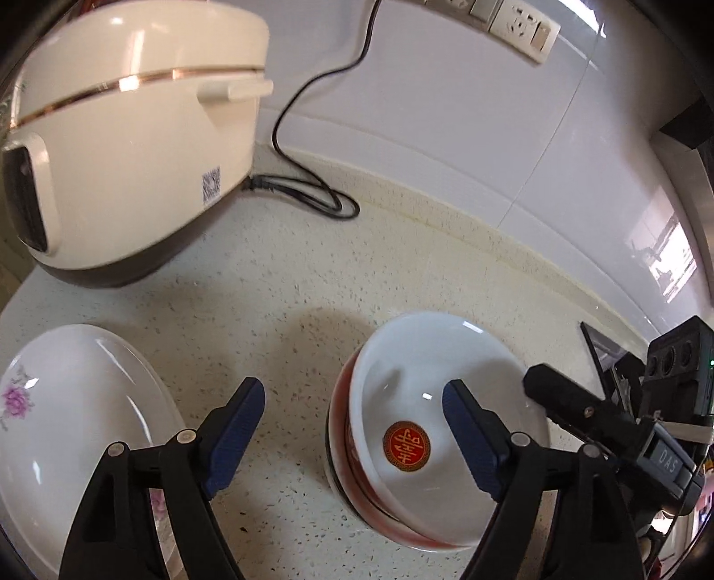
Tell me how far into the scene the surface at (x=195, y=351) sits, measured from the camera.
Around 16.5 centimetres.

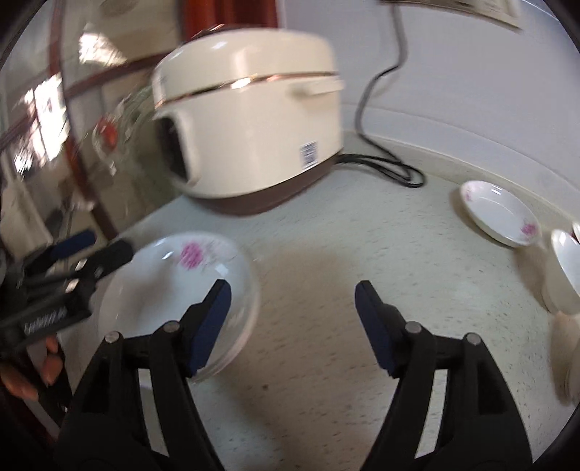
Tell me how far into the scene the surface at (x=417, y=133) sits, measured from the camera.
Around 32.2 centimetres.

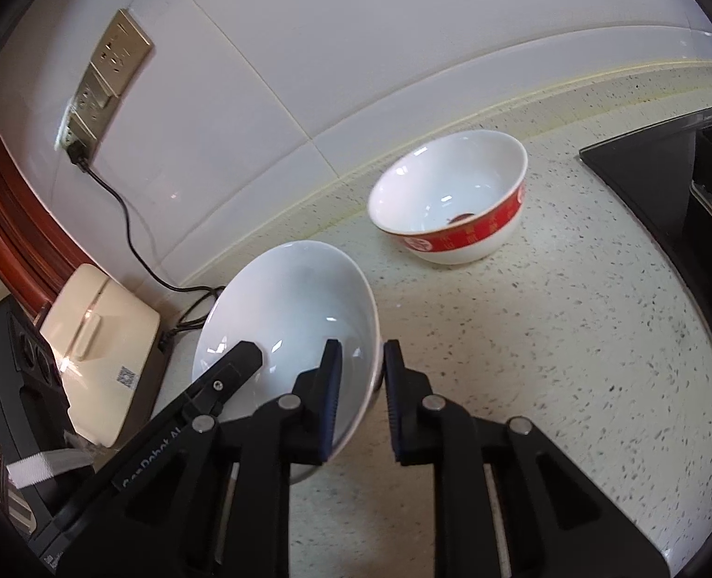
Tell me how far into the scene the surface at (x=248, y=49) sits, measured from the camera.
Around 18.6 centimetres.

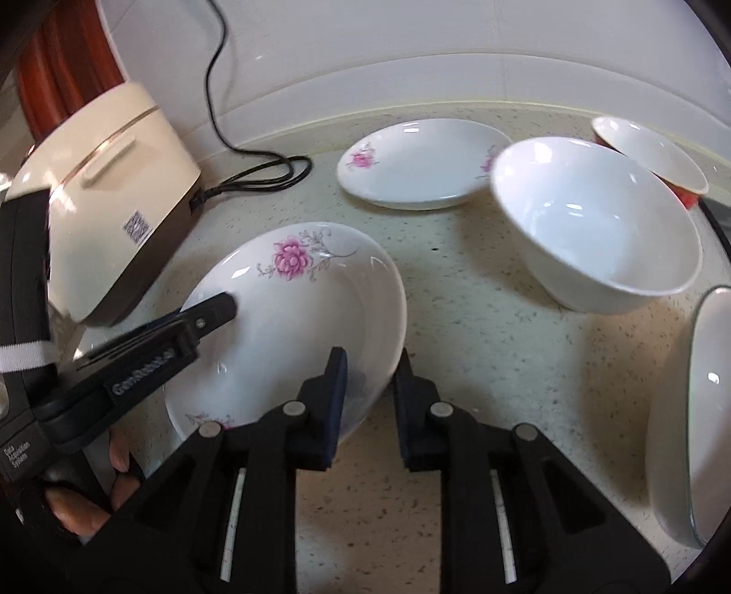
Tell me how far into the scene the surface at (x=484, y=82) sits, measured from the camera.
Around 21.3 centimetres.

